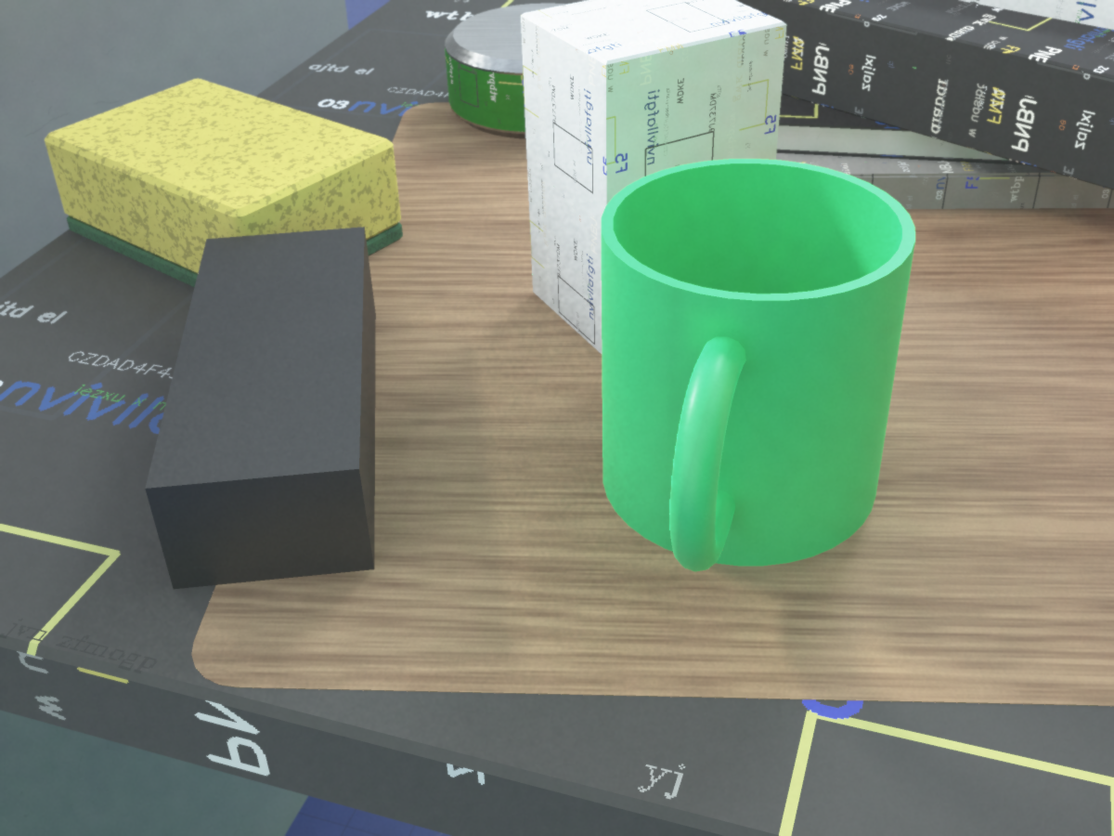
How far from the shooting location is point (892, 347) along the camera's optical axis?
0.30 meters

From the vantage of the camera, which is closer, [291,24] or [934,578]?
[934,578]

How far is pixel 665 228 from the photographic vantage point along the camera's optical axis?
33.6 cm

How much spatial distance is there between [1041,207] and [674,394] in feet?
0.82

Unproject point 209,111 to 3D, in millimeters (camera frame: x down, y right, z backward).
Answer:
(-117, -132, -476)

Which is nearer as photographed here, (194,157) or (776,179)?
(776,179)

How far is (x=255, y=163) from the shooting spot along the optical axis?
434 millimetres

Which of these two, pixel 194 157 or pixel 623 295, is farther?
pixel 194 157

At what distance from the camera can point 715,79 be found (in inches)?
14.25

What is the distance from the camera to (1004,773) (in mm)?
264

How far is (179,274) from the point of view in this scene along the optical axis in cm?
44.5

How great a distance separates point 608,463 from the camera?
33.4 cm

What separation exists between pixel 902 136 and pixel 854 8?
0.05 m

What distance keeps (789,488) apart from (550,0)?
0.48 metres

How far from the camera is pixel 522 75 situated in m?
0.52

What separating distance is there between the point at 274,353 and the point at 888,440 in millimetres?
176

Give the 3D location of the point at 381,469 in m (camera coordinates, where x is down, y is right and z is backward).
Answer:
(0.015, -0.050, -0.355)
